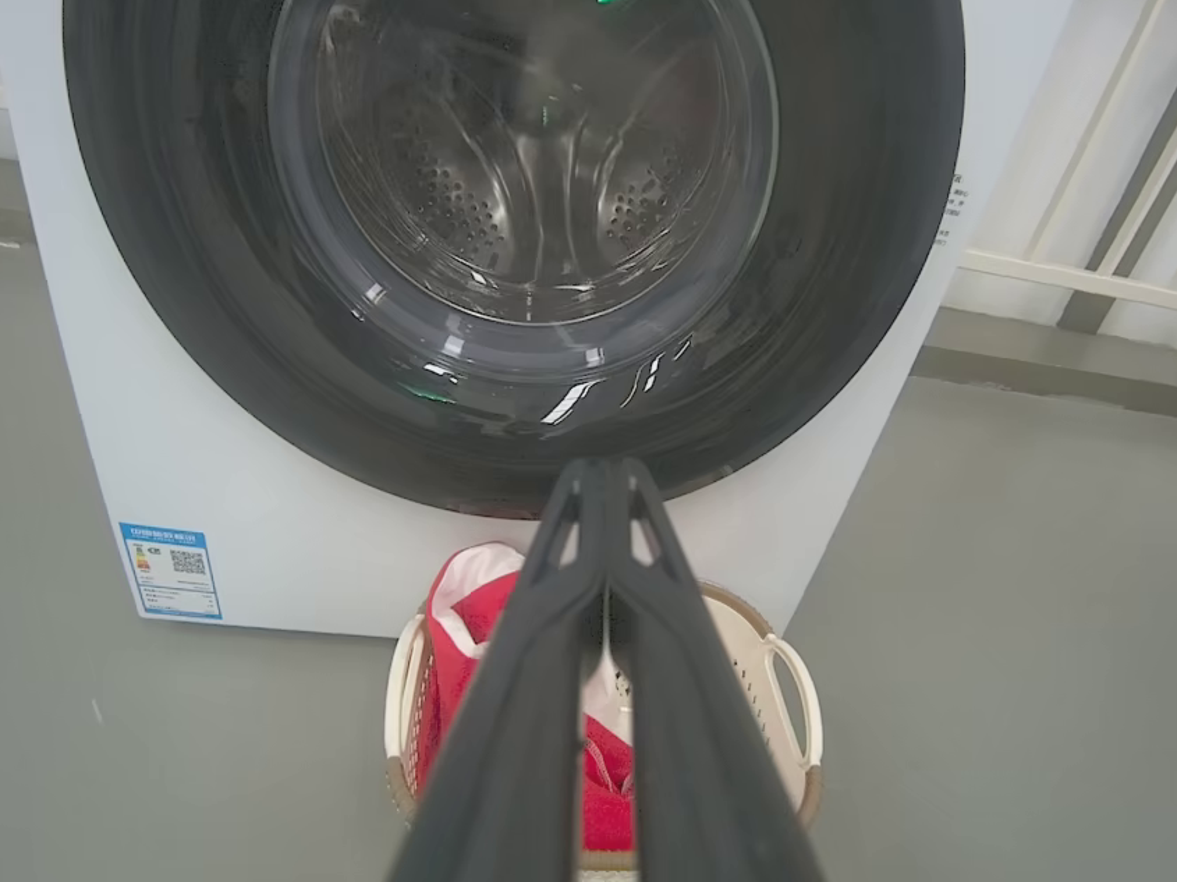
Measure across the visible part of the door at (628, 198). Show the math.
True size ≈ 46.8 cm
Edge pixels: (96, 198), (945, 198)
Size in pixels = 945 - 96 = 849 px
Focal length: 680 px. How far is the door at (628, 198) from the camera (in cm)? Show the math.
Distance = focal length × true size / size in pixels = 680 × 46.8 / 849 = 37.5 cm
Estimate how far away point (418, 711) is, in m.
0.460
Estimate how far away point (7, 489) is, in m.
0.695
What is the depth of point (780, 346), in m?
0.433
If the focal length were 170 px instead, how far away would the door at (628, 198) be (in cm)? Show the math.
Distance = focal length × true size / size in pixels = 170 × 46.8 / 849 = 9.4 cm
